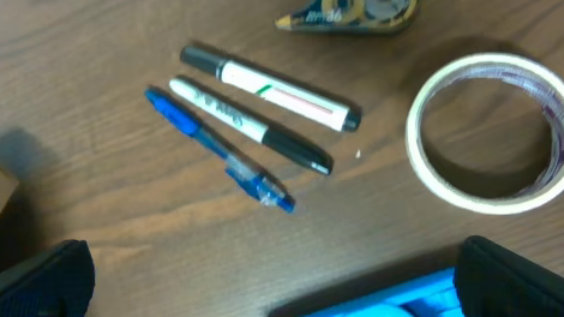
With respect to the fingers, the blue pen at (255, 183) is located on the left.
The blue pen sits 26.3 cm from the camera.
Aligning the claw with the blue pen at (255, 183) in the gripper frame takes 1.0 cm to the left and 7.3 cm down.
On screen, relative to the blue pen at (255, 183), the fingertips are lower.
